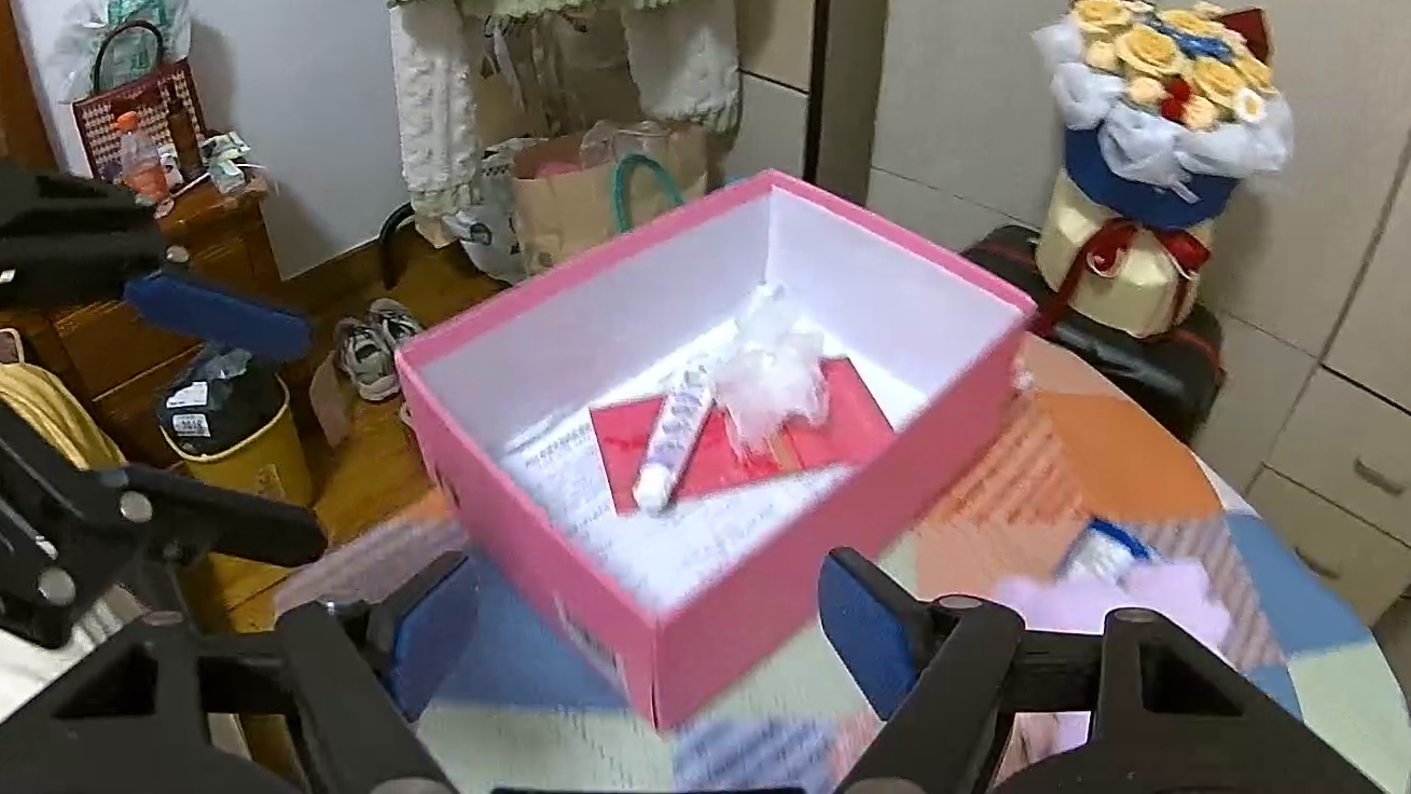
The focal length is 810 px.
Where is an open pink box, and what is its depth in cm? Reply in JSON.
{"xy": [550, 530], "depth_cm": 31.0}
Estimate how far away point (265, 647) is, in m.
0.084
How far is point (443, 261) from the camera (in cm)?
187.1
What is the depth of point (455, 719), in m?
0.359
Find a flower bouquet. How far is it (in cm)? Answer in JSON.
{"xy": [1163, 109], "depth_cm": 57.0}
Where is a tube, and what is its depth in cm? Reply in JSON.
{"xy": [678, 434], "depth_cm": 47.4}
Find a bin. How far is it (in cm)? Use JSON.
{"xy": [237, 434], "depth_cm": 111.4}
